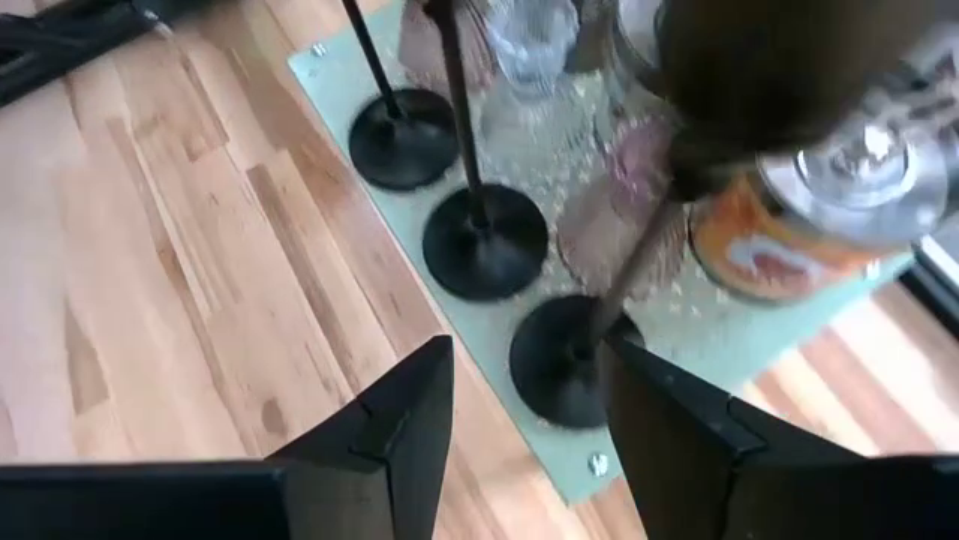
### Does the hand's line of travel pass the metal tin at x=827, y=207 at a distance of 50 mm or less? True or false?
False.

### How far is the metal tin at x=827, y=207 in front of your fingers, counting only the direction they point? A rough figure will do. Tell me briefly.
About 72 mm, forward only.

